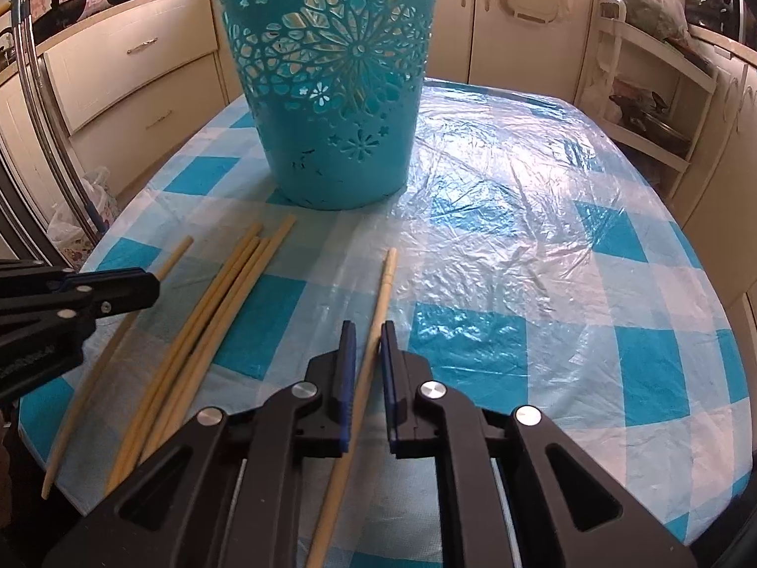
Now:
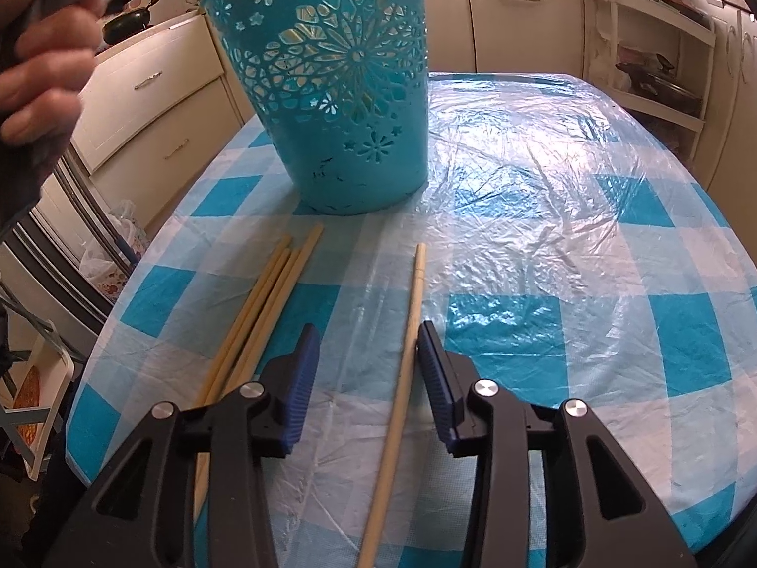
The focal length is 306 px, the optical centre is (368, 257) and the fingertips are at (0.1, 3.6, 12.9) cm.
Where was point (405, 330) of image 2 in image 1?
[368, 335]
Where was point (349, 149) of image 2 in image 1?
[333, 143]
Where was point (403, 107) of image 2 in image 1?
[394, 108]
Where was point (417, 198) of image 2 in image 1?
[393, 201]
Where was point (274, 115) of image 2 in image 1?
[262, 98]
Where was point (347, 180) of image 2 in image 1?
[326, 175]
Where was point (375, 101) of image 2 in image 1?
[366, 99]
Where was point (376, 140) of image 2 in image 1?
[361, 138]
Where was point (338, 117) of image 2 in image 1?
[327, 110]
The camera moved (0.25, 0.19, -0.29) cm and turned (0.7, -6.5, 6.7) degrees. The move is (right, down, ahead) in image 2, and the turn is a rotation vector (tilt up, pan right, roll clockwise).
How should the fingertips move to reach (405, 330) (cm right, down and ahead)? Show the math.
Same point in image 1: (368, 335)
Lens distortion: small
Without the rotation = (368, 335) rotated by (-0.7, 6.5, -6.7) degrees = (412, 337)
Shift in x = 412 − 405 = 7 px, too small to triangulate
Depth ≈ 13.3 cm
Right of the camera = (x − centre x) × depth / focal length = (405 − 368) × 13.3 / 306 = 1.6 cm
Down from the camera = (y − centre y) × depth / focal length = (330 − 257) × 13.3 / 306 = 3.2 cm
From the fingertips = (right, down, depth) − fingertips = (1.6, 3.2, 13.3) − (0.1, 3.6, 12.9) = (1.5, -0.4, 0.4) cm
Between the fingers? yes
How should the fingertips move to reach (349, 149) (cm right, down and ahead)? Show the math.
Same point in image 1: (333, 143)
Lens distortion: small
Without the rotation = (333, 143) rotated by (-0.7, 6.5, -6.7) degrees = (355, 151)
Shift in x = 355 − 349 = 6 px, too small to triangulate
Depth ≈ 15.9 cm
Right of the camera ≈ -1.0 cm
Down from the camera ≈ -5.9 cm
From the fingertips = (right, down, depth) − fingertips = (-1.0, -5.9, 15.9) − (0.1, 3.6, 12.9) = (-1.1, -9.5, 3.0) cm
Between the fingers? no
